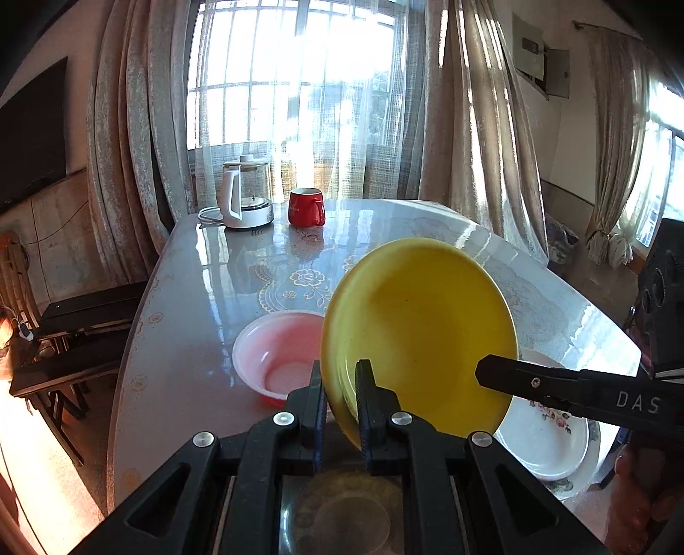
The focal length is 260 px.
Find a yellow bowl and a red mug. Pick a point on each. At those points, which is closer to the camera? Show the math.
Yellow bowl: at (419, 309), depth ≈ 15.2 cm
Red mug: at (307, 211), depth ≈ 59.1 cm
Depths: 15.2 < 59.1
Closer to the camera: yellow bowl
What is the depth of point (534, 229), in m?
1.269
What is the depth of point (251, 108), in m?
1.005
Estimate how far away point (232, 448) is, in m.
0.064
